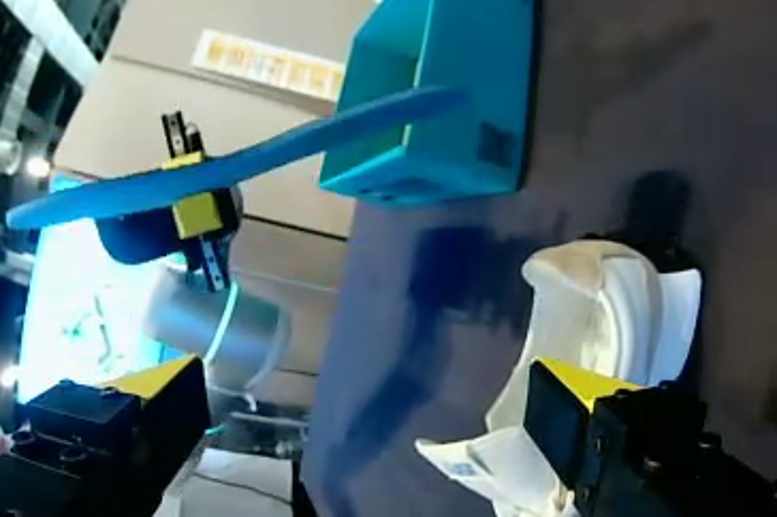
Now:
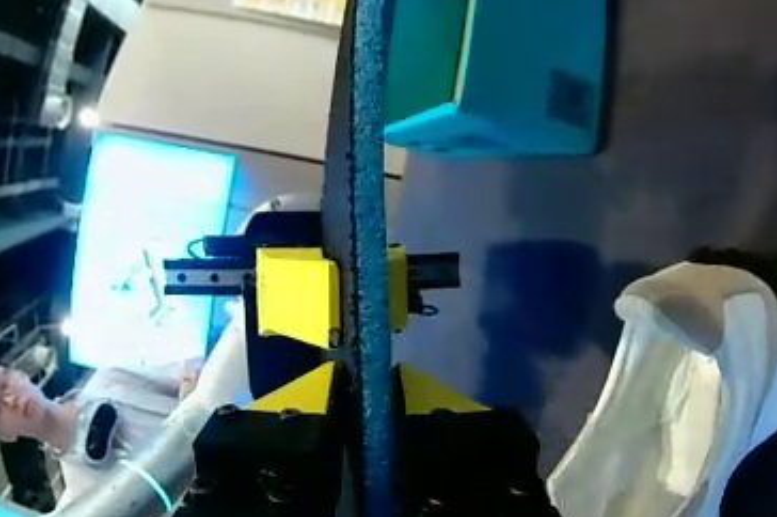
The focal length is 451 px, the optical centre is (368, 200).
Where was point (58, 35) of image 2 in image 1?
[14, 78]
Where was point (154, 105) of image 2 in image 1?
[110, 156]
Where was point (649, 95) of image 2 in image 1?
[560, 139]
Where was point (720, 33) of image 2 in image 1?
[615, 85]
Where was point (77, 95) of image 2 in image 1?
[28, 142]
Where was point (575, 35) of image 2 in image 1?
[501, 94]
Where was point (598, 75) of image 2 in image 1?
[521, 126]
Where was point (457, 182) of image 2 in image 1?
[401, 228]
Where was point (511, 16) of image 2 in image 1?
[449, 79]
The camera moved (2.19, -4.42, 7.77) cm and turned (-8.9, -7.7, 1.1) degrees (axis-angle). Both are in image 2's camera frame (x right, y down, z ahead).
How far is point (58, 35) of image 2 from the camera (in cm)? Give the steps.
Match in image 1: (14, 78)
Lens distortion: too large to triangulate
Depth ≈ 423.6 cm
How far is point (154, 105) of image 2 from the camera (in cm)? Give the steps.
Match in image 1: (110, 156)
Lens distortion: too large to triangulate
Depth ≈ 180.1 cm
